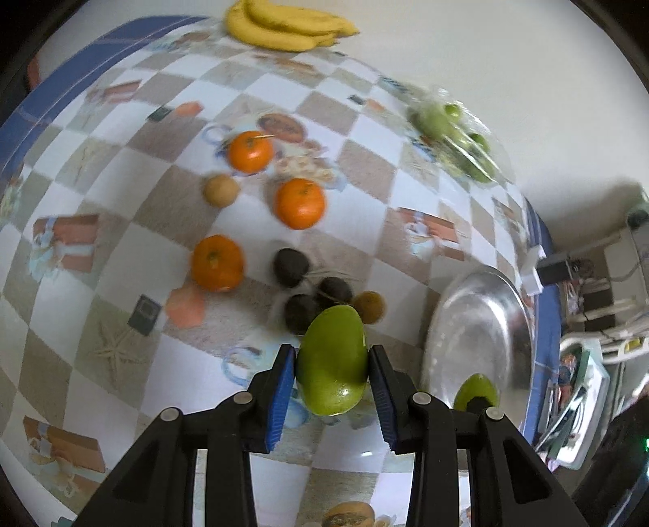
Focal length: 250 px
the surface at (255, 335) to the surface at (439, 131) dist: 35.8 cm
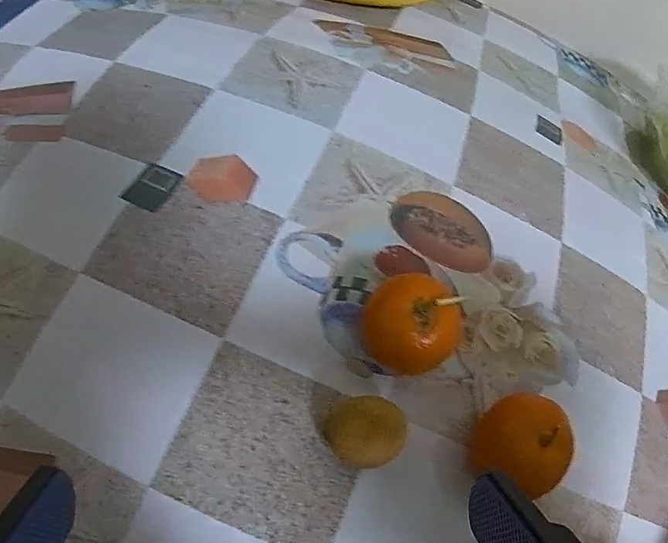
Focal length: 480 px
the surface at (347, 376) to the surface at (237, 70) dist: 17.9 cm
